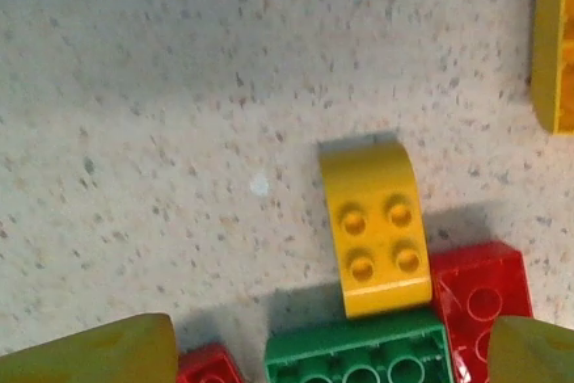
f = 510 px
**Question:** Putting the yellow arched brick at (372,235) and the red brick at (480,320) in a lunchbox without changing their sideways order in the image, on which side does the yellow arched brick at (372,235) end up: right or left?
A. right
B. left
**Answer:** B. left

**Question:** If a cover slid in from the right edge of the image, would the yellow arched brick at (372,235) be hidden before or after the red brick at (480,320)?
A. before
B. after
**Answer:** B. after

